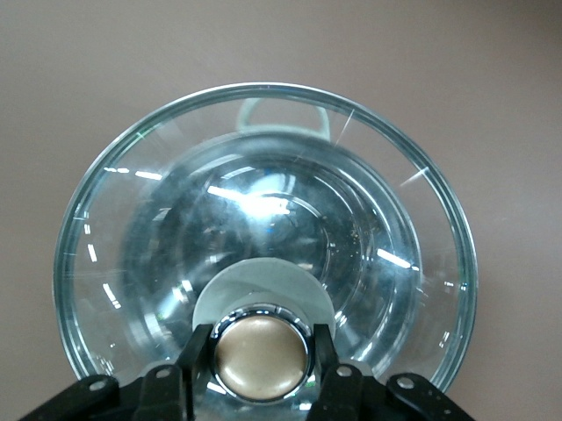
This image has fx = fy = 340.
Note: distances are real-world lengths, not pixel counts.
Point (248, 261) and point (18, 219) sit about 353 mm from each other.
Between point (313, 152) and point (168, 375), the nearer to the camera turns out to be point (168, 375).
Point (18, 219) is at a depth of 385 mm.
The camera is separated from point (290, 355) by 145 mm.
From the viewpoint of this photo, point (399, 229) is 220 mm away.
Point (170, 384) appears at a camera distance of 108 mm.
